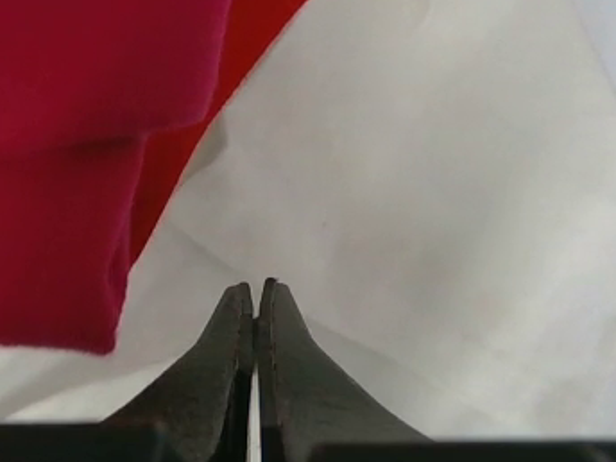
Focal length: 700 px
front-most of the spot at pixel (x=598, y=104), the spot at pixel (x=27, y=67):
The spot at pixel (x=27, y=67).
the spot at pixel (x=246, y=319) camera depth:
119 mm.
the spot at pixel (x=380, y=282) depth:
244 mm.
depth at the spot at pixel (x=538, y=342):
275 mm.
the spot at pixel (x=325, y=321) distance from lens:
240 mm.
